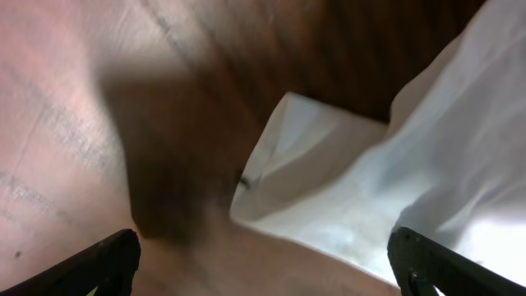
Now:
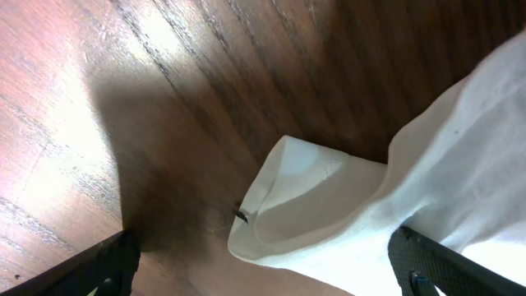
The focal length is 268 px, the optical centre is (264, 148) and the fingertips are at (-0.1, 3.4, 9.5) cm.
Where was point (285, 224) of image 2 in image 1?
[287, 190]
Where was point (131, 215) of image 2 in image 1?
[133, 185]
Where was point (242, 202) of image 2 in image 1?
[244, 169]
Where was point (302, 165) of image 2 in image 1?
[304, 124]
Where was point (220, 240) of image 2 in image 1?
[222, 209]
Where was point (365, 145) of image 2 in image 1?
[368, 102]
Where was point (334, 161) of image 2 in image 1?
[336, 118]
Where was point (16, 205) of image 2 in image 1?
[15, 176]
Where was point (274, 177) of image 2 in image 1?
[277, 138]
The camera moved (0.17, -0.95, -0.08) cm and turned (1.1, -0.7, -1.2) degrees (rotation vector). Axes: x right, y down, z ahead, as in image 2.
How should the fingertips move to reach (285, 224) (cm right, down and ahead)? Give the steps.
Same point in image 1: (287, 190)
Lens distortion: small
With the camera's turn undone = (287, 190) rotated by (-1.1, 0.7, 1.2) degrees = (289, 196)
Shift in y = 196 − 224 = -28 px
Pixels from centre = 196 − 148 = 48 px
Depth = (focal length × move down − pixels from centre × move ahead) ÷ shift = (268 × (-0.95) − 48 × (-0.08)) ÷ (-28) = (-254.6 − (-3.84)) ÷ (-28) = -250.76 ÷ (-28) = 9.0 cm
Right of the camera = (x − centre x) × depth ÷ focal length = (285 − 264) × 9.0 ÷ 268 = 0.7 cm
Down from the camera = (y − centre y) × depth ÷ focal length = (224 − 148) × 9.0 ÷ 268 = 2.6 cm
Offset = (right, down, depth) − fingertips = (0.7, 2.6, 9.0) − (-0.1, 3.4, 9.5) = (0.8, -0.8, -0.5) cm
Would closing now pinch that exact spot? yes
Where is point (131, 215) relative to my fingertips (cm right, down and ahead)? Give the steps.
Same point in image 1: (133, 185)
Lens distortion: small
With the camera's turn undone = (133, 185) rotated by (-1.1, 0.7, 1.2) degrees = (136, 187)
Shift in y = 187 − 215 = -28 px
Pixels from centre = 187 − 148 = 39 px
Depth = (focal length × move down − pixels from centre × move ahead) ÷ shift = (268 × (-0.95) − 39 × (-0.08)) ÷ (-28) = (-254.6 − (-3.12)) ÷ (-28) = -251.48 ÷ (-28) = 9.0 cm
Right of the camera = (x − centre x) × depth ÷ focal length = (131 − 264) × 9.0 ÷ 268 = -4.5 cm
Down from the camera = (y − centre y) × depth ÷ focal length = (215 − 148) × 9.0 ÷ 268 = 2.2 cm
Offset = (right, down, depth) − fingertips = (-4.5, 2.2, 9.0) − (-0.1, 3.4, 9.5) = (-4.4, -1.2, -0.5) cm
Would closing now pinch that exact spot? maybe
